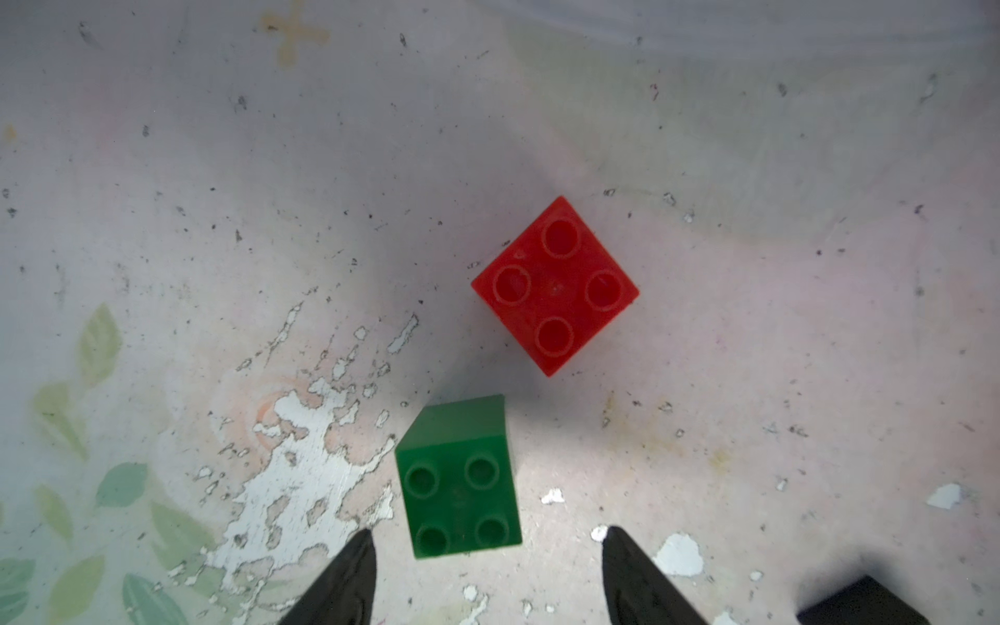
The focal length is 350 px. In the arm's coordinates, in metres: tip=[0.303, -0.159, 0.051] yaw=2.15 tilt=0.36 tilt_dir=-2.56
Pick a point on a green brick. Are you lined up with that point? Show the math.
Green brick: pixel (453, 457)
Spot straight below the gripper: (489, 532)
Error right in the image ≈ -0.010 m
Error up in the image ≈ 0.018 m
Image right, in the arm's axes = (cos(yaw), sin(yaw)) = (cos(2.15), sin(2.15)) = (-0.547, 0.837)
Image up, in the arm's axes = (-sin(yaw), cos(yaw)) = (-0.837, -0.547)
Move = error right * image right + error up * image up = -0.010 * (-0.547, 0.837) + 0.018 * (-0.837, -0.547) = (-0.010, -0.018) m
New position = tip + move = (0.303, -0.159) + (-0.010, -0.018) = (0.293, -0.177) m
Distance to move = sqrt((-0.010)^2 + (-0.018)^2) = 0.021 m
Lined up (within 0.02 m)? 0.021 >= 0.02, so no
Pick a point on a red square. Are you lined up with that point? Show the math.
Red square: pixel (553, 287)
Spot straight below the gripper: (489, 532)
Error right in the image ≈ 0.017 m
Error up in the image ≈ 0.061 m
Image right, in the arm's axes = (cos(yaw), sin(yaw)) = (cos(2.15), sin(2.15)) = (-0.547, 0.837)
Image up, in the arm's axes = (-sin(yaw), cos(yaw)) = (-0.837, -0.547)
Move = error right * image right + error up * image up = 0.017 * (-0.547, 0.837) + 0.061 * (-0.837, -0.547) = (-0.060, -0.019) m
New position = tip + move = (0.303, -0.159) + (-0.060, -0.019) = (0.243, -0.178) m
Distance to move = sqrt((-0.060)^2 + (-0.019)^2) = 0.063 m
Lined up (within 0.02 m)? 0.063 >= 0.02, so no
